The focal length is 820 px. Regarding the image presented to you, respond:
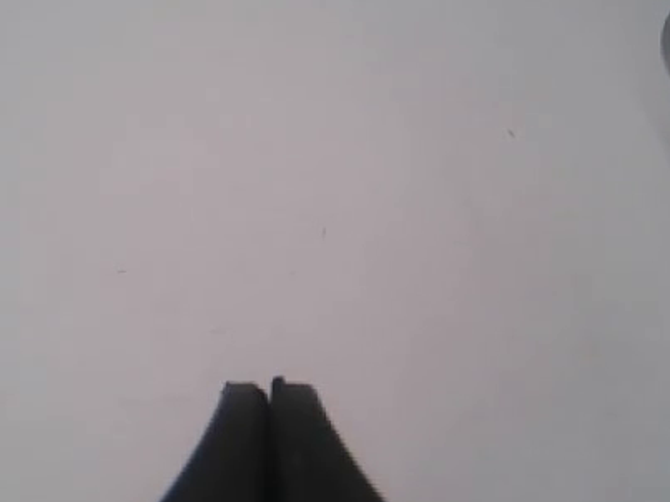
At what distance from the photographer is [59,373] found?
28.8 cm

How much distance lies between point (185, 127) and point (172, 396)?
16.7 centimetres

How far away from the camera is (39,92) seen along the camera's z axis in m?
0.420

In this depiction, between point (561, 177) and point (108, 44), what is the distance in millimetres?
259

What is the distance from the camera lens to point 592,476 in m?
0.278

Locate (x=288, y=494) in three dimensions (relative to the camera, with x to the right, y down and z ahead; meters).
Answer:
(-0.005, 0.026, 0.088)

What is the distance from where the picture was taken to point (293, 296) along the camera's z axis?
32.5 cm

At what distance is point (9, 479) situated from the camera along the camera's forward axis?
0.256 meters

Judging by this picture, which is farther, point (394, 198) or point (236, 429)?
point (394, 198)

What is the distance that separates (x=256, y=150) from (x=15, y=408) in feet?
0.572

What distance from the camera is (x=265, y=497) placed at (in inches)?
3.55

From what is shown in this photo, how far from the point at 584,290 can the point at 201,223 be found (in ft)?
0.526

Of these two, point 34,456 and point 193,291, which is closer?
point 34,456

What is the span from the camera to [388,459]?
274 mm

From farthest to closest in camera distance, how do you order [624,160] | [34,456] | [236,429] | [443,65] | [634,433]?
[443,65] → [624,160] → [634,433] → [34,456] → [236,429]

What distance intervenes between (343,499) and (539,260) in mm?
280

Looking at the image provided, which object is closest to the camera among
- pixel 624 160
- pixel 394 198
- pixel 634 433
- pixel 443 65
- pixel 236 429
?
pixel 236 429

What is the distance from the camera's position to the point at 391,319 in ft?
1.052

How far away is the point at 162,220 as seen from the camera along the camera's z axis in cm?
35.3

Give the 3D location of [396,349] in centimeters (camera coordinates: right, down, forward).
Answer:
(2.3, 3.7, 31.0)

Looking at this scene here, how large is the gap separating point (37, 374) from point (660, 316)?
0.237 metres

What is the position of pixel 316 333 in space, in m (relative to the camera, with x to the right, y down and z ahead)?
(-0.007, 0.031, 0.312)

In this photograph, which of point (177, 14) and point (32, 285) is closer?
point (32, 285)
